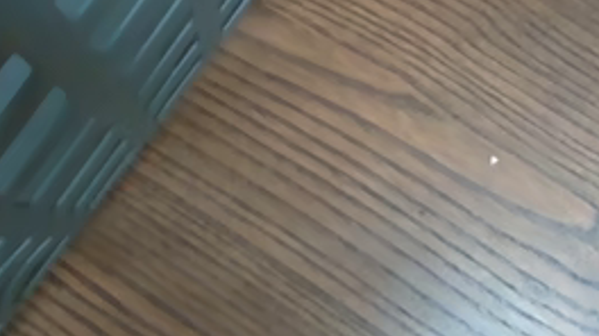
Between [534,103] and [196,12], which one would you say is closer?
[196,12]

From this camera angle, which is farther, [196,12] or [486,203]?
[486,203]

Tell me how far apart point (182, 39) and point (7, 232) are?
8.1 centimetres

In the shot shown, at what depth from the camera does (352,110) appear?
11.45 inches

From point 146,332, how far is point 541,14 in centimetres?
19.6

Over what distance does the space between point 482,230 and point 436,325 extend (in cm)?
4.0

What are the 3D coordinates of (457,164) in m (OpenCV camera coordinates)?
(0.060, -0.001, 0.287)

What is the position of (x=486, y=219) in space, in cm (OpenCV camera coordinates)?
(7.1, 2.0, 28.4)

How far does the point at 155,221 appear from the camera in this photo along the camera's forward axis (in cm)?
28.5

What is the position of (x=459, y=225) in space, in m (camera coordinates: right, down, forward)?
(0.061, 0.022, 0.283)

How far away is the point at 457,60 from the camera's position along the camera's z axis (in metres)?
0.293

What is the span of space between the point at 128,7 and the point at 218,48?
118mm

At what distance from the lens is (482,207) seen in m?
0.284

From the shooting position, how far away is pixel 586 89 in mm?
291

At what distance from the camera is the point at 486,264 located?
281 millimetres

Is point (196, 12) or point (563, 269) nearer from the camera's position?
point (196, 12)

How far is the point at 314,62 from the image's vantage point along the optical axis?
29.4 centimetres

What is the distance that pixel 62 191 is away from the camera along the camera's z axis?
0.228m

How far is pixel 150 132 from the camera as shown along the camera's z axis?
283 millimetres

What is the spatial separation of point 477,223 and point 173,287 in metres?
0.119

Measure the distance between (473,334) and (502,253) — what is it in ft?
0.108
